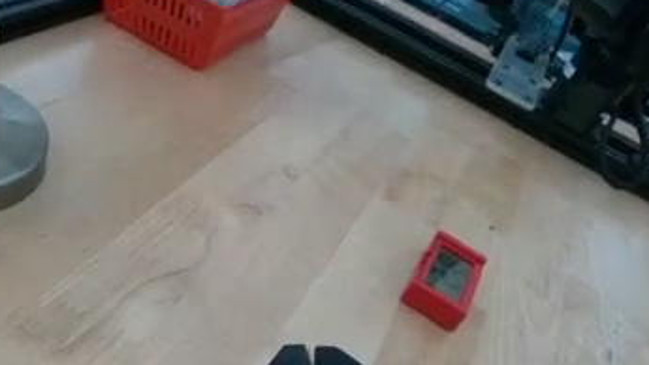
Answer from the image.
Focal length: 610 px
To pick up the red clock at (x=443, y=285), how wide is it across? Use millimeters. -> 34 millimeters
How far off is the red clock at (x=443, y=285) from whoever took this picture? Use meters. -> 0.344 meters
